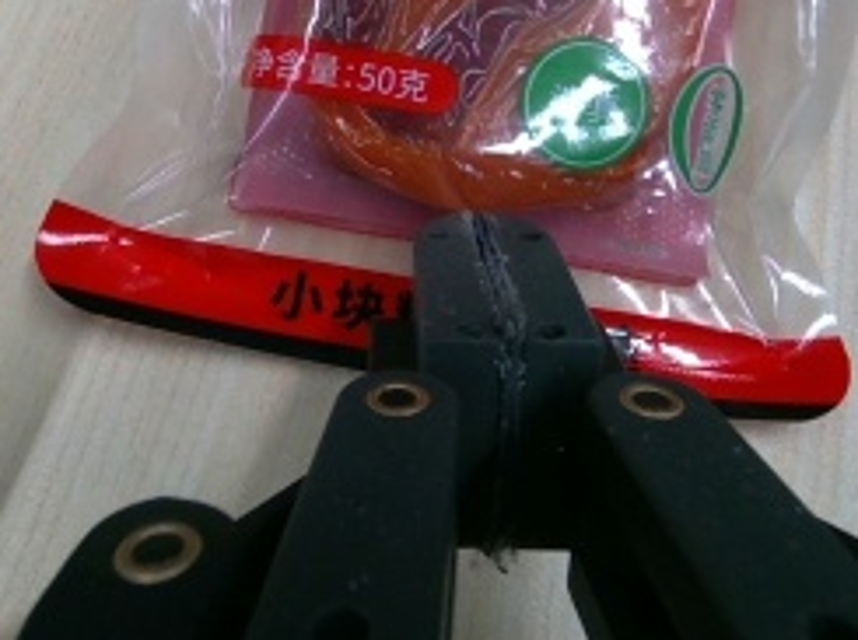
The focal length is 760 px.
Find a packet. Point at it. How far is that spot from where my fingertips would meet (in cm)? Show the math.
Where the fingertips would meet: pixel (474, 281), depth ≈ 11.4 cm
Packet: pixel (499, 12), depth ≈ 9.3 cm
Forward = object depth - fingertip depth = 9.3 - 11.4 = -2.1 cm
Right of the fingertips ≈ 0.1 cm
Down from the fingertips ≈ -3.4 cm
Straight-line distance = √(forward² + right² + down²) = √((-2.1)² + 0.1² + (-3.4)²) = 4.0 cm
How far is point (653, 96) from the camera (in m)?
0.097
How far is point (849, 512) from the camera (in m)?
0.108
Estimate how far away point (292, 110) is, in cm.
9.9
